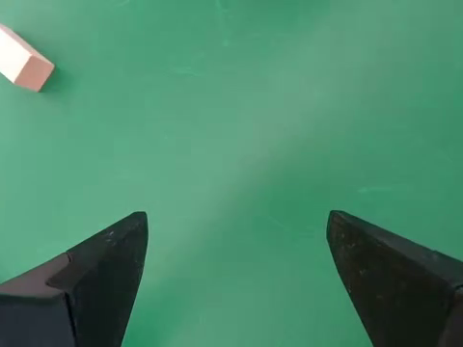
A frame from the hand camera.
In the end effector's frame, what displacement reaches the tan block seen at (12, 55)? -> 6.8 in left, 2.5 in up and 6.9 in forward.
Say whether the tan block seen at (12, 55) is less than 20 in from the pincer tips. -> Yes.
